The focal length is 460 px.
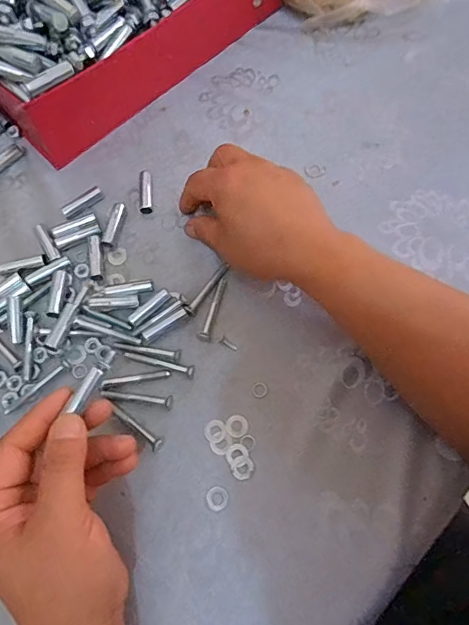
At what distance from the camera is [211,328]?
14.58 inches

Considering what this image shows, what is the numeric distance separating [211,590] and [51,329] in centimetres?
22.0

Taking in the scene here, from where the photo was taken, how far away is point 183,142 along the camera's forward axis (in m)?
0.44

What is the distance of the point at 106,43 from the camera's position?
380 mm

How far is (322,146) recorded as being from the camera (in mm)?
433

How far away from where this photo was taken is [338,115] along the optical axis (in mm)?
443

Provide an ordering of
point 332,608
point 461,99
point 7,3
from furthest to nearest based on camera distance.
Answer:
point 461,99 > point 7,3 > point 332,608

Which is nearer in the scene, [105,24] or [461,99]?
[105,24]

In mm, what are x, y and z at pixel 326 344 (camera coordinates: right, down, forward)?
(73, 25, 364)

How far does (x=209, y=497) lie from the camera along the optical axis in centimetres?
32.9

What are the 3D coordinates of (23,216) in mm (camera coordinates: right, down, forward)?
(-188, -86, 408)

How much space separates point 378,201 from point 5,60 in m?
0.33

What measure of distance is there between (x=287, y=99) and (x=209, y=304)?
22.8 cm

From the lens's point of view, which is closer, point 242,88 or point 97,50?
point 97,50

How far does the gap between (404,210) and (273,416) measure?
0.22 metres

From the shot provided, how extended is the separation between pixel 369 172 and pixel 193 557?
35.1 cm

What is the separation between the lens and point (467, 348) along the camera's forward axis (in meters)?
0.29

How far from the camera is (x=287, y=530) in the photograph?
0.32 m

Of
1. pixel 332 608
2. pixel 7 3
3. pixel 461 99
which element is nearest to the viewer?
pixel 332 608

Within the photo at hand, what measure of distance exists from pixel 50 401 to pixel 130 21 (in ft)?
1.04

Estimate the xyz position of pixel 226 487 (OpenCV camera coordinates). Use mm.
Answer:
(-6, 126, 331)

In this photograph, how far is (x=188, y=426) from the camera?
1.134ft

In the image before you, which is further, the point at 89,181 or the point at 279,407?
the point at 89,181
